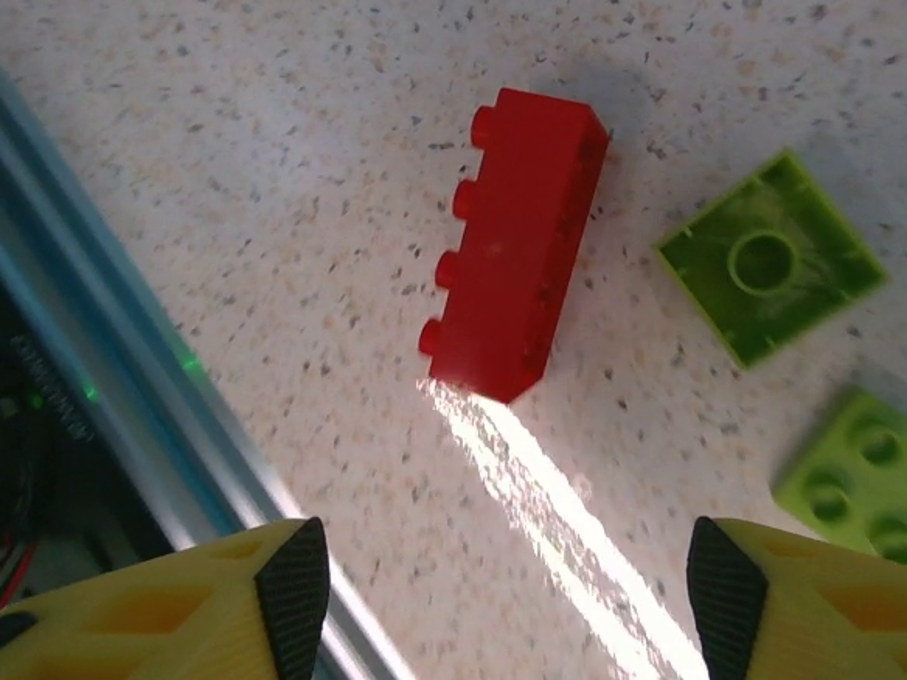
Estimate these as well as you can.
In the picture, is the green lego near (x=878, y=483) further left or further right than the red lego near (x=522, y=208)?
Right.
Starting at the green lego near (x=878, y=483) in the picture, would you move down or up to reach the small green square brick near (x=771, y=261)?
Up.
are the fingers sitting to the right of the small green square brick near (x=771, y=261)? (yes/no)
No.
